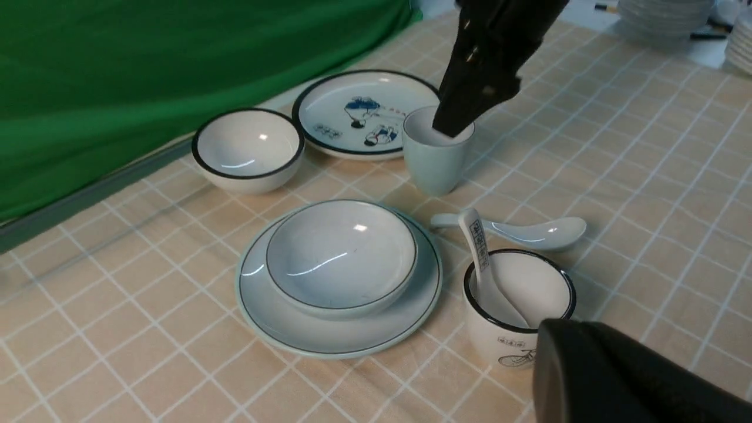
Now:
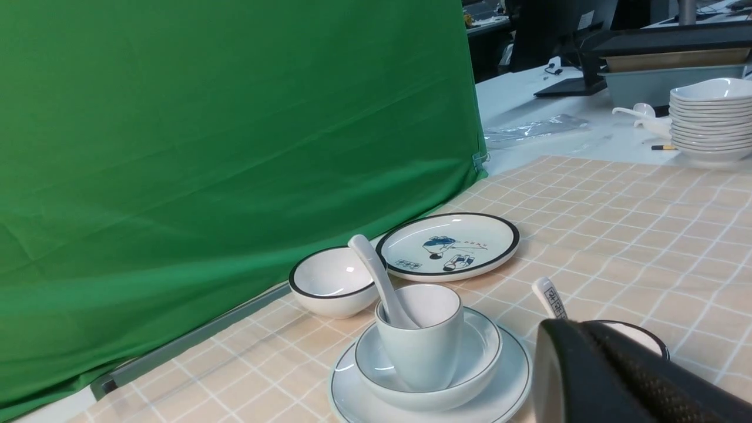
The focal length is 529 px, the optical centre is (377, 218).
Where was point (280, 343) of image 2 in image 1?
[182, 218]
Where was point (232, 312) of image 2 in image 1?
[125, 169]
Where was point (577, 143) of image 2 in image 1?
out of view
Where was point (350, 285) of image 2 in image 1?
[262, 156]
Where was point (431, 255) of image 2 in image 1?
[353, 122]
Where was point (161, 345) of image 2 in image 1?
[42, 205]
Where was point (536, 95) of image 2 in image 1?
out of view
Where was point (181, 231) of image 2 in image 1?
[53, 75]
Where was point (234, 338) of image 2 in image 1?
[129, 205]
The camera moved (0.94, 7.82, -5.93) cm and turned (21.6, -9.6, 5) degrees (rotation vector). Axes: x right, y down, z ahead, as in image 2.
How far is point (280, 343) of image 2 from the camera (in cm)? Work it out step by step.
In image 1: (182, 218)
Lens distortion: small
Corrected for the turn = (182, 218) rotated by (-21.6, 9.6, -5) degrees = (277, 437)
Parallax in y = 437 − 343 = 94 px
Pixels from centre = 437 − 218 = 219 px
Depth = (focal length × move down − pixels from centre × move ahead) / parallax = (529 × 7.82 − 219 × (-5.93)) / 94 = (4136.78 − (-1298.67)) / 94 = 5435.45 / 94 = 57.8 cm
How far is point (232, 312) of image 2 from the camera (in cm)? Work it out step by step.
In image 1: (125, 169)
Lens distortion: small
Corrected for the turn = (125, 169) rotated by (-21.6, 9.6, -5) degrees = (225, 388)
Parallax in y = 388 − 312 = 76 px
Pixels from centre = 388 − 218 = 170 px
Depth = (focal length × move down − pixels from centre × move ahead) / parallax = (529 × 7.82 − 170 × (-5.93)) / 76 = (4136.78 − (-1008.1)) / 76 = 5144.88 / 76 = 67.7 cm
